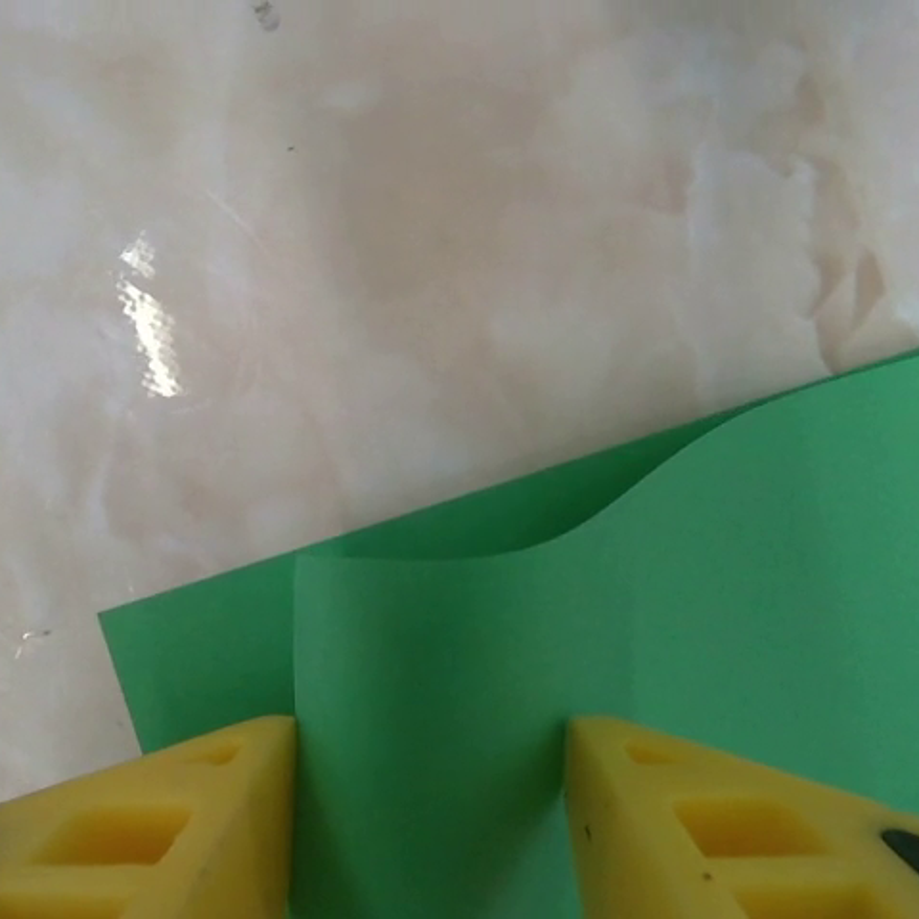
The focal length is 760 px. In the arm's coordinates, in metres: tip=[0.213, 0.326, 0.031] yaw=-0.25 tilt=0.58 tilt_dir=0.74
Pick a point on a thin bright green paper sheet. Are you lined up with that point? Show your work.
Thin bright green paper sheet: pixel (806, 594)
Where the gripper would land: (432, 748)
Gap right in the image ~ 0.083 m
Gap up in the image ~ 0.012 m
Image right, in the arm's axes = (cos(yaw), sin(yaw)) = (cos(-0.25), sin(-0.25)) = (0.969, -0.247)
Image up, in the arm's axes = (-sin(yaw), cos(yaw)) = (0.247, 0.969)
Move = gap right * image right + gap up * image up = 0.083 * (0.969, -0.247) + 0.012 * (0.247, 0.969) = (0.083, -0.009) m
Target = tip + move = (0.213, 0.326) + (0.083, -0.009) = (0.296, 0.317) m
Distance to move = sqrt(0.083**2 + (-0.009)**2) = 0.083 m
Lined up (within 0.02 m)? 0.083 >= 0.02, so no
